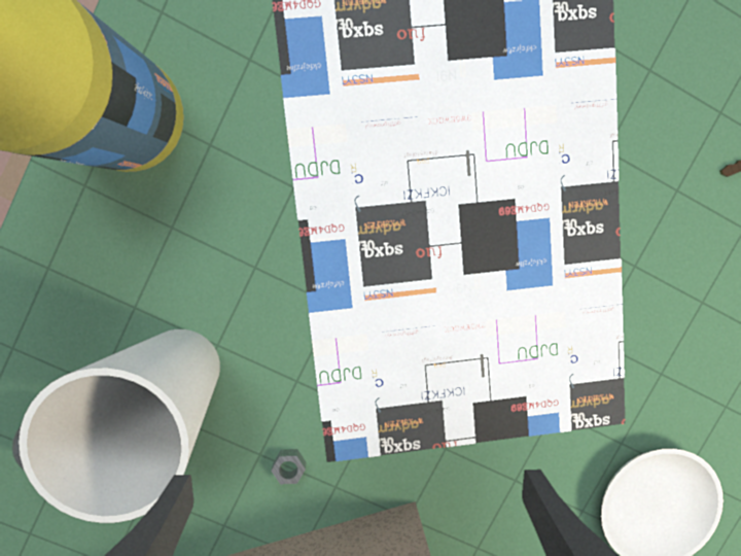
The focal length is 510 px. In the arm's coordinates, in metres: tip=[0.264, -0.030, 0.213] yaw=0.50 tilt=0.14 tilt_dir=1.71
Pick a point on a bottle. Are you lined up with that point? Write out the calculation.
Bottle: at (81, 90)
Where the gripper would land: (340, 300)
Gap right in the picture ≈ -0.097 m
Gap up in the picture ≈ 0.103 m
Picture right, in the arm's axes = (cos(yaw), sin(yaw)) = (cos(0.50), sin(0.50)) = (0.878, 0.479)
Picture up, in the arm's axes = (-sin(yaw), cos(yaw)) = (-0.479, 0.878)
Move = gap right * picture right + gap up * picture up = -0.097 * (0.878, 0.479) + 0.103 * (-0.479, 0.878) = (-0.135, 0.044) m
Goal = tip + move = (0.264, -0.030) + (-0.135, 0.044) = (0.129, 0.014) m
Distance to move = sqrt((-0.135)^2 + 0.044^2) = 0.142 m
Lined up (within 0.02 m)? 0.142 >= 0.02, so no
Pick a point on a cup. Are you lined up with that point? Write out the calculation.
Cup: at (119, 426)
Where the gripper would land: (340, 300)
Gap right in the picture ≈ -0.122 m
Gap up in the picture ≈ -0.059 m
Picture right, in the arm's axes = (cos(yaw), sin(yaw)) = (cos(0.50), sin(0.50)) = (0.878, 0.479)
Picture up, in the arm's axes = (-sin(yaw), cos(yaw)) = (-0.479, 0.878)
Move = gap right * picture right + gap up * picture up = -0.122 * (0.878, 0.479) + (-0.059) * (-0.479, 0.878) = (-0.079, -0.110) m
Goal = tip + move = (0.264, -0.030) + (-0.079, -0.110) = (0.185, -0.140) m
Distance to move = sqrt((-0.079)^2 + (-0.110)^2) = 0.135 m
Lined up (within 0.02 m)? 0.135 >= 0.02, so no
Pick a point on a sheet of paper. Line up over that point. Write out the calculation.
Sheet of paper: at (456, 216)
Where the gripper would land: (340, 300)
Gap right in the picture ≈ 0.076 m
Gap up in the picture ≈ 0.053 m
Picture right, in the arm's axes = (cos(yaw), sin(yaw)) = (cos(0.50), sin(0.50)) = (0.878, 0.479)
Picture up, in the arm's axes = (-sin(yaw), cos(yaw)) = (-0.479, 0.878)
Move = gap right * picture right + gap up * picture up = 0.076 * (0.878, 0.479) + 0.053 * (-0.479, 0.878) = (0.041, 0.083) m
Goal = tip + move = (0.264, -0.030) + (0.041, 0.083) = (0.305, 0.053) m
Distance to move = sqrt(0.041^2 + 0.083^2) = 0.093 m
Lined up before the move (within 0.02 m)? 0.093 >= 0.02, so no
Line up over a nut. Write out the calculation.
Nut: at (284, 474)
Where the gripper would land: (340, 300)
Gap right in the picture ≈ -0.038 m
Gap up in the picture ≈ -0.116 m
Picture right, in the arm's axes = (cos(yaw), sin(yaw)) = (cos(0.50), sin(0.50)) = (0.878, 0.479)
Picture up, in the arm's axes = (-sin(yaw), cos(yaw)) = (-0.479, 0.878)
Move = gap right * picture right + gap up * picture up = -0.038 * (0.878, 0.479) + (-0.116) * (-0.479, 0.878) = (0.022, -0.120) m
Goal = tip + move = (0.264, -0.030) + (0.022, -0.120) = (0.286, -0.150) m
Distance to move = sqrt(0.022^2 + (-0.120)^2) = 0.122 m
Lined up before the move (within 0.02 m)? 0.122 >= 0.02, so no
